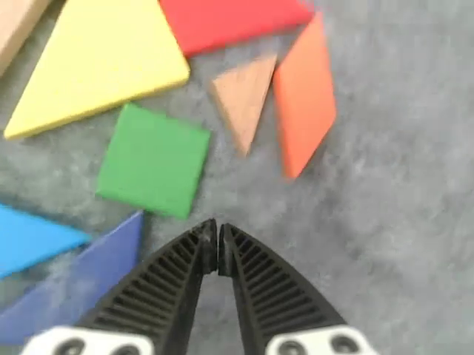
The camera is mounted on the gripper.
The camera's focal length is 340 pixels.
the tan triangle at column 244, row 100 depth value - 14.6 centimeters
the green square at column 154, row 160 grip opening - 3.5 centimeters
